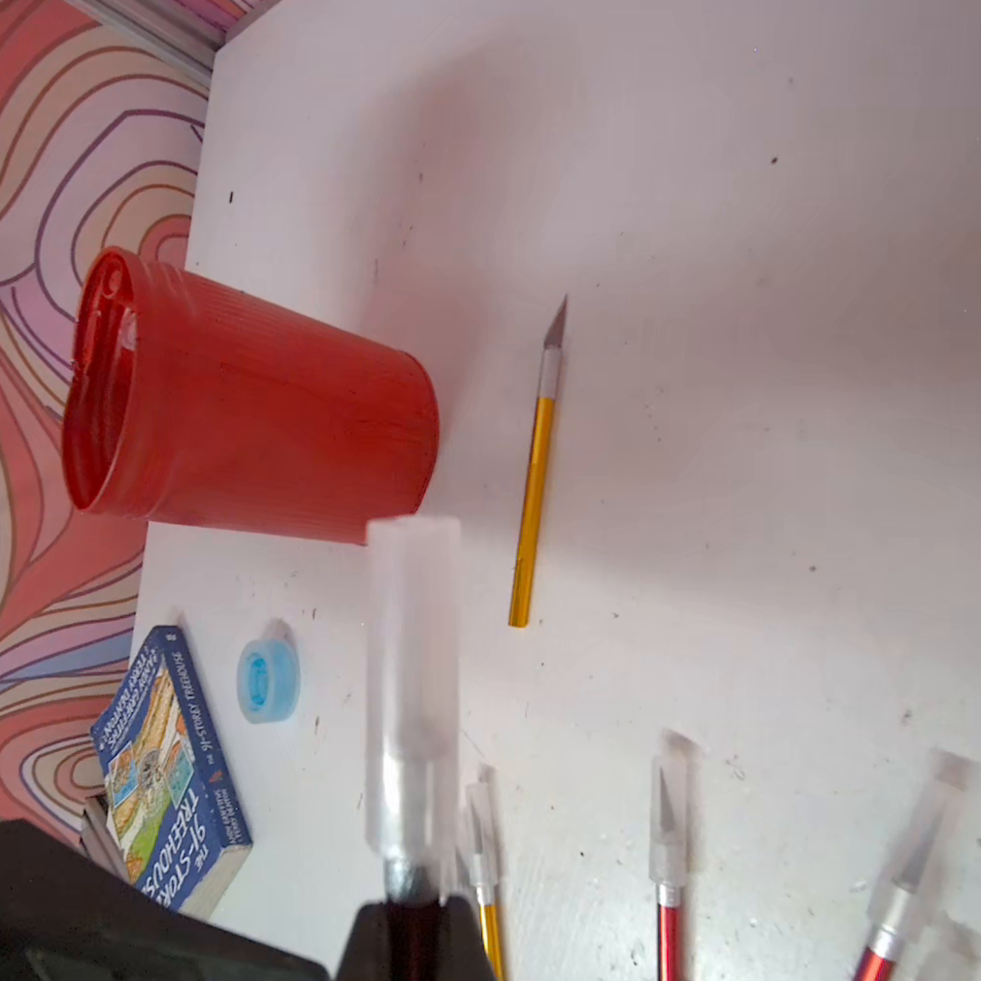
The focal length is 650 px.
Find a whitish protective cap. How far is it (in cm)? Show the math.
Pixel: (410, 822)
Edges: (368, 707), (457, 707)
Apparent size = 457 - 368 = 89 px
True size ~ 1.3 cm
Distance = focal length * true size / apparent size = 650 * 1.3 / 89 = 9.5 cm
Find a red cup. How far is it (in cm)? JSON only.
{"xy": [243, 417], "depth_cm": 26.7}
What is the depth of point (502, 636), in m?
0.301
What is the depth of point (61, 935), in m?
0.134
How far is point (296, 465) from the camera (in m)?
0.292
